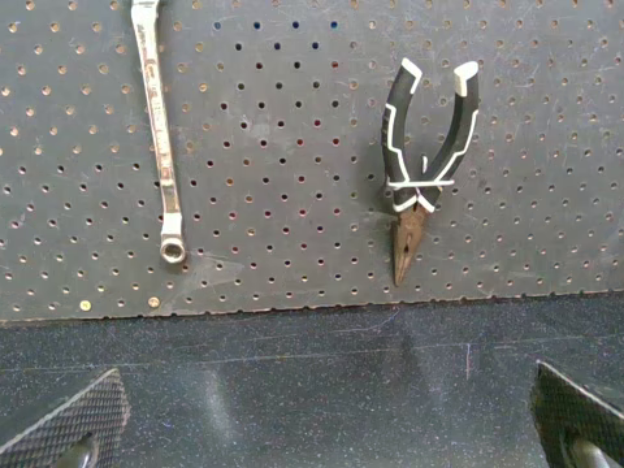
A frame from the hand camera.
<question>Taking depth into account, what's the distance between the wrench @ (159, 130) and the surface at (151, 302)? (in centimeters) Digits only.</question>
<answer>13.1</answer>
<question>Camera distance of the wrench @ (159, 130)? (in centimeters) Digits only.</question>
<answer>28.5</answer>
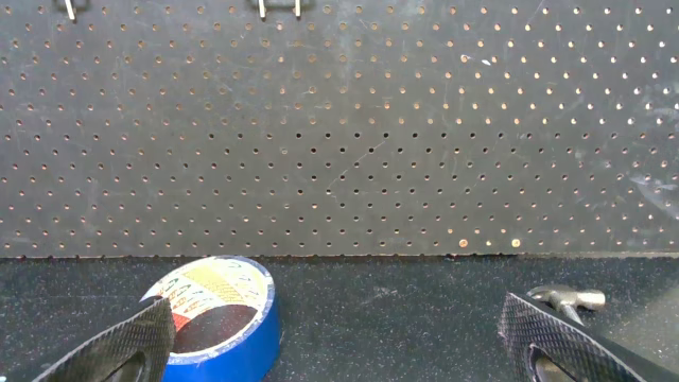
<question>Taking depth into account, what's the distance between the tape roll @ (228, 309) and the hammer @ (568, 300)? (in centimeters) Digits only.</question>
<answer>26.8</answer>
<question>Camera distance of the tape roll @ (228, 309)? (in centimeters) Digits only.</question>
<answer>27.4</answer>
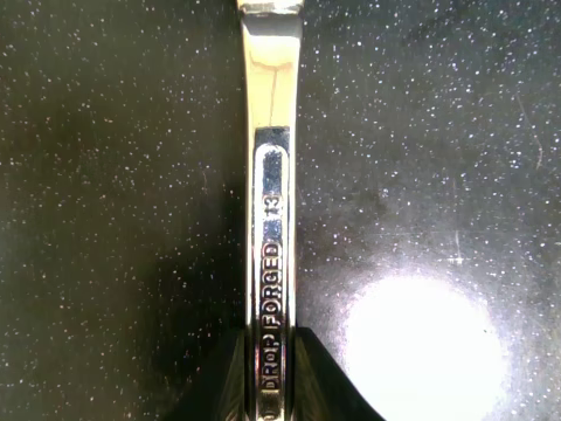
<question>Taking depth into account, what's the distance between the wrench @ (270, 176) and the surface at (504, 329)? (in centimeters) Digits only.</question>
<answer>7.3</answer>
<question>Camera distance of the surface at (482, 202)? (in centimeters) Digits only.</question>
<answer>10.2</answer>
